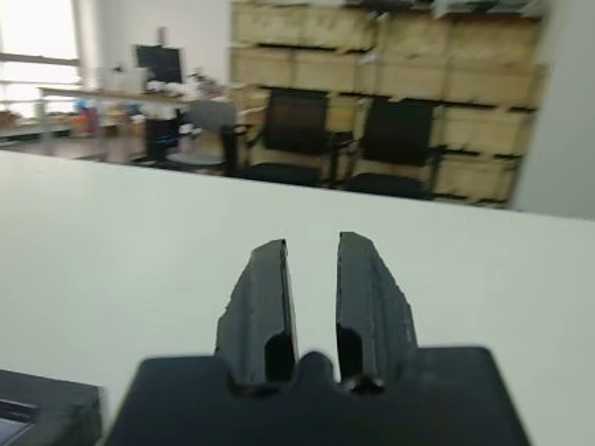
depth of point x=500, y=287 ~0.34 m
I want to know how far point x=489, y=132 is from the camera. ~2.31 m
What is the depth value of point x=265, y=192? ~0.60 m
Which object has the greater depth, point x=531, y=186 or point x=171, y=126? Point x=171, y=126
